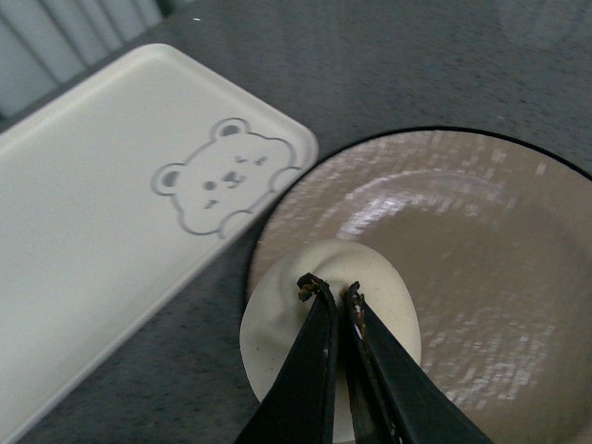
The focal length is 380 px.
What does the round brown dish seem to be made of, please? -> Tinted, see-through glass
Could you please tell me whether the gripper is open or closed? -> The gripper looks closed, with its two dark fingertips almost together.
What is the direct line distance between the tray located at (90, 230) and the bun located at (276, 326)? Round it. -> I get 27 centimetres.
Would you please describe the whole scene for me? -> A pair of dark, slender gripper fingers reaches in over a smooth, rounded white item that looks like a bun, at the edge of a round brownish dish. To the left is a white tray with rounded corners and a line drawing of a winking bear. Both the dish and the tray rest on a dark grey surface.
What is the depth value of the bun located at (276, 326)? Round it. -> It's about 10 centimetres away.
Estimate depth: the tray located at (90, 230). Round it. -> Somewhere near 32 centimetres.
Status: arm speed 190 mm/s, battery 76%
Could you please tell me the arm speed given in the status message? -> The arm speed is given as 190 mm/s.
